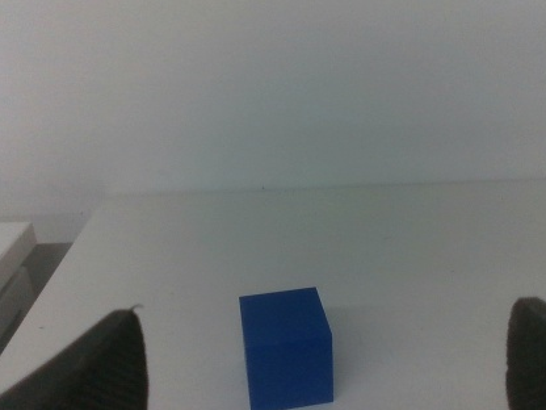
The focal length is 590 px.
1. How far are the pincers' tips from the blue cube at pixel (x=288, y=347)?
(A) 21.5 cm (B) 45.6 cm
(A) 21.5 cm
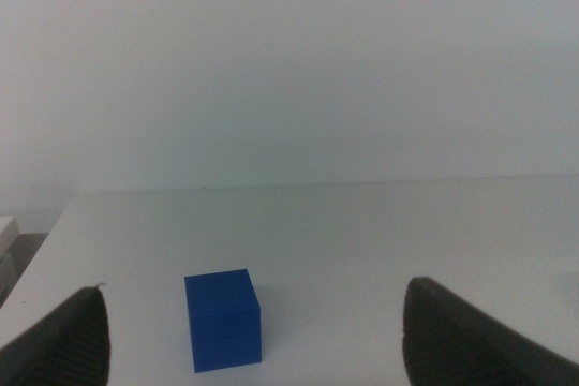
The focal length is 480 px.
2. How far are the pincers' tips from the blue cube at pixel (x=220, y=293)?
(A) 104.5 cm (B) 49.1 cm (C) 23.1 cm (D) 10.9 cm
(C) 23.1 cm
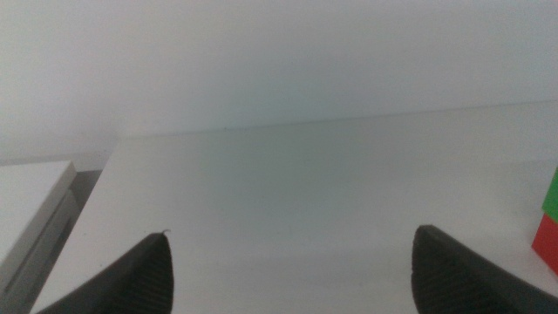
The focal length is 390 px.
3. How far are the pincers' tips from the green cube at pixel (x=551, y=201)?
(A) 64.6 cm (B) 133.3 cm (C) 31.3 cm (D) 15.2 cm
(C) 31.3 cm
